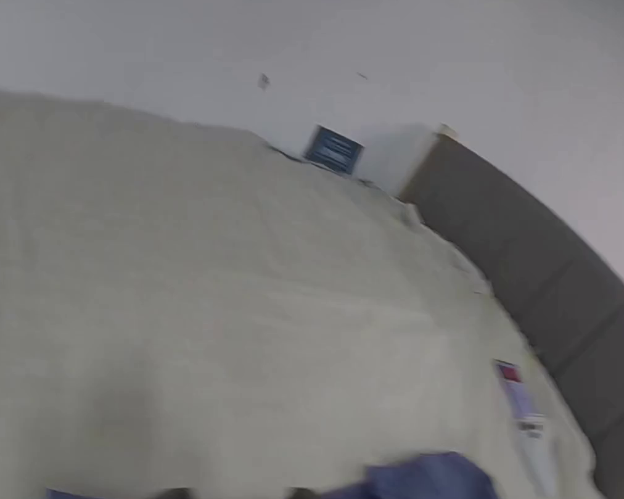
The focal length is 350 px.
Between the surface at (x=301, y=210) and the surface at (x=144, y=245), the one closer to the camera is the surface at (x=144, y=245).
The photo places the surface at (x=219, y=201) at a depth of 55.0 cm.
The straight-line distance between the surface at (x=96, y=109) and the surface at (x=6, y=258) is 60.2 cm.
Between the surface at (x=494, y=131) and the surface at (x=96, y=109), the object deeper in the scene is the surface at (x=494, y=131).
